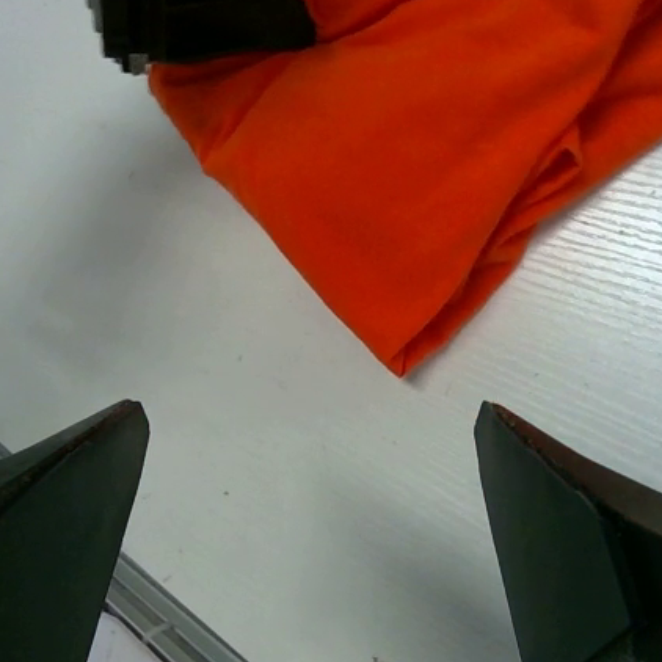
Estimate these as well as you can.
the orange cloth at column 466, row 98 lateral displacement from the gripper axis: Right: 5.5 centimeters.
the orange cloth at column 466, row 98 offset from fingertips along pointing direction: 14.0 centimeters.
